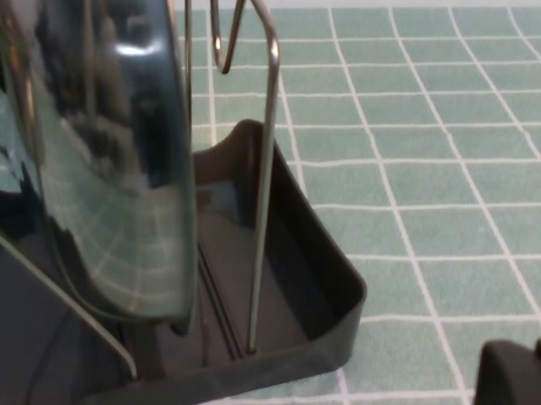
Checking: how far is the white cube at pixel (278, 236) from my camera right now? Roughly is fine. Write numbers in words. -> Not found.
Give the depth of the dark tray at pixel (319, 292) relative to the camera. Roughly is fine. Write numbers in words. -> Thirty-six centimetres.
